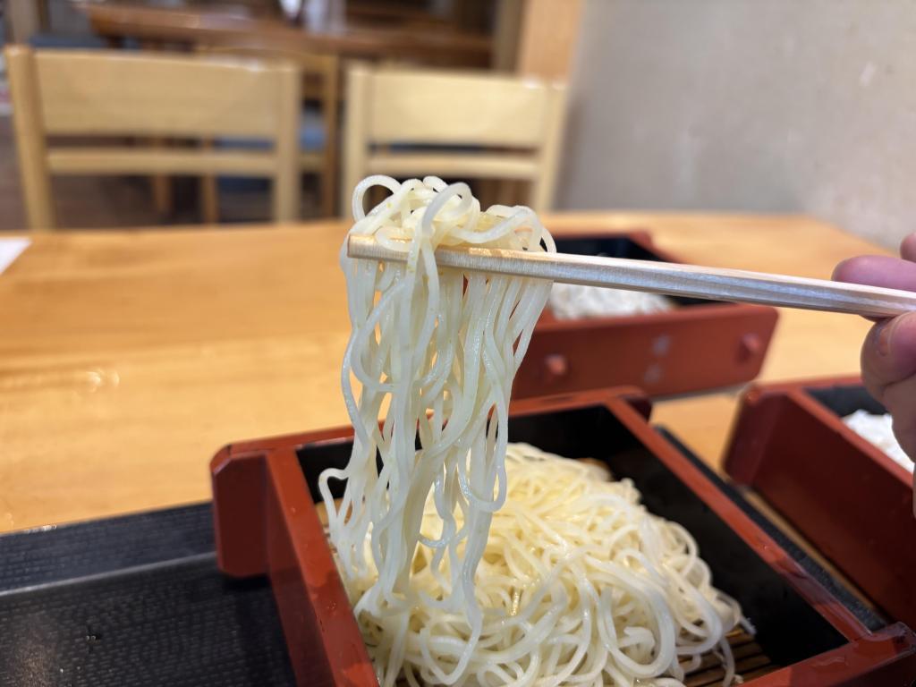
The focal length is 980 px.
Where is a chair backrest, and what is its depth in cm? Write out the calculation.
Position in the image: (150, 114)
Edge pixels: (12, 112), (296, 125)
Size in pixels = √((296 - 12)² + (125 - 112)²) = 284 px
Physical size ≈ 41.0 cm
Depth = focal length · physical size / size in pixels = 980 · 41.0 / 284 = 141.5 cm
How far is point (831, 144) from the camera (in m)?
1.501
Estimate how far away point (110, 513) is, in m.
0.881
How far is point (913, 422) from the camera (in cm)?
74.2
